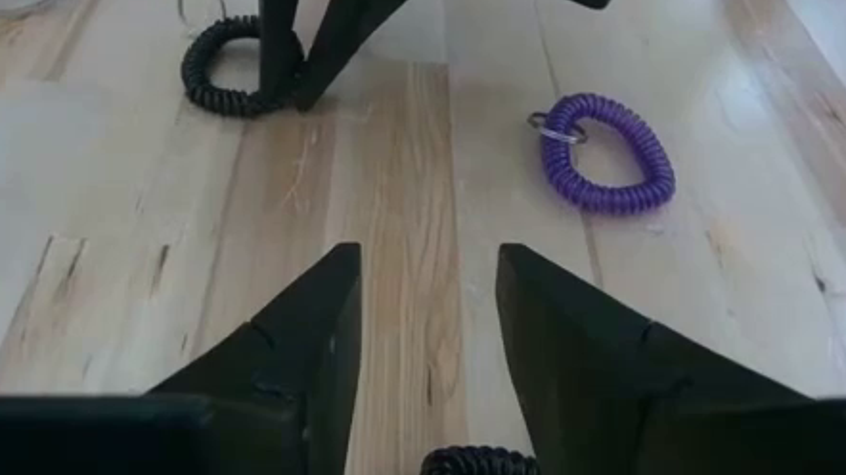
The purple spring keychain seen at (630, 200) lies ahead of the gripper tips, along the gripper axis, by 10.0 cm.
Relative to the gripper, the purple spring keychain is on the right.
The Euclidean distance from the gripper fingertips to the black coil seen at (460, 468) is 6.9 cm.
